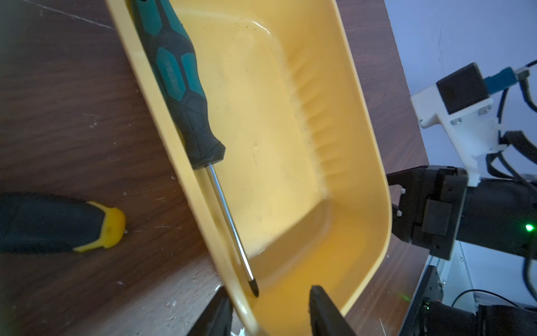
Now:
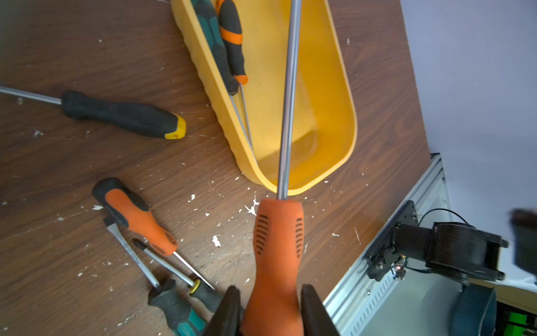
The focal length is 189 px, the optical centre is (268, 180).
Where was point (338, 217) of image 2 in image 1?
[359, 311]
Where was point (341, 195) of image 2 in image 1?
hidden
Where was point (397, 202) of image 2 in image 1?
[419, 269]
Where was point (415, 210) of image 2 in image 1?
[439, 278]
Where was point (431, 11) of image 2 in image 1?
[431, 64]
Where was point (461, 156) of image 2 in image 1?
hidden
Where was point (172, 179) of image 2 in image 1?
[92, 319]
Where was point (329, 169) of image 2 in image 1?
[363, 276]
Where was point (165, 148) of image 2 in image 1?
[84, 261]
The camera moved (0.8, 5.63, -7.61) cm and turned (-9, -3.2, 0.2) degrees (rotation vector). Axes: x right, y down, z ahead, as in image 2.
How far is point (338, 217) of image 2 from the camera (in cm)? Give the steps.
Match in image 1: (359, 311)
Lens distortion: small, but non-square pixels can throw off triangulation
Depth ~ 33.2 cm
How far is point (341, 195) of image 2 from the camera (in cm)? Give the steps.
Match in image 1: hidden, so can't triangulate
Depth ~ 33.5 cm
